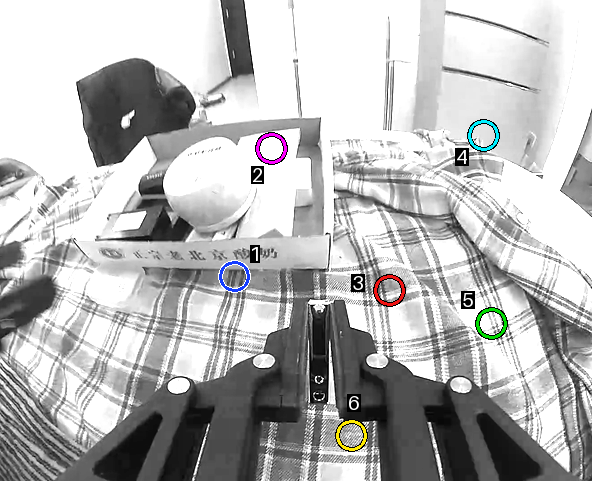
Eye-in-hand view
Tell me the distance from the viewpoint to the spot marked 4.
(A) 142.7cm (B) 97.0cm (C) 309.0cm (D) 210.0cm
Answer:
(B)
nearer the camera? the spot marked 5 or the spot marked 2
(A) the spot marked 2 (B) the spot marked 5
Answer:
(B)
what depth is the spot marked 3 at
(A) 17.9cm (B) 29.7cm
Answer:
(A)
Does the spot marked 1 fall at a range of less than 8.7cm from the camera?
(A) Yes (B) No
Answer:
(B)
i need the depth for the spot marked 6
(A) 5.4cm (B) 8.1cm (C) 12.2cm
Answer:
(C)
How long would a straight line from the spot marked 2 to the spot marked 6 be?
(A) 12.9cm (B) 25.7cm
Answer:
(B)
